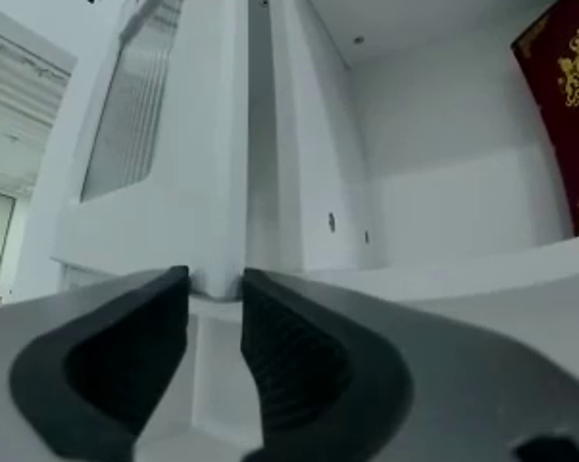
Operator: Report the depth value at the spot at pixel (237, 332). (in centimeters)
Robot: 46.0 cm
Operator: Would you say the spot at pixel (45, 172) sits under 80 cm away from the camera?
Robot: no
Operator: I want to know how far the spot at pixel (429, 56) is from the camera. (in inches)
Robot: 14.8 in
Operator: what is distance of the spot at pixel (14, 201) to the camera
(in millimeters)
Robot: 4464 mm
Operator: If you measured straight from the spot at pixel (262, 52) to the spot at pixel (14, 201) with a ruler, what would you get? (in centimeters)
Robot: 691.3 cm
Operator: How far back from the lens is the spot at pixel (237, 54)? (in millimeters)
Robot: 127 mm
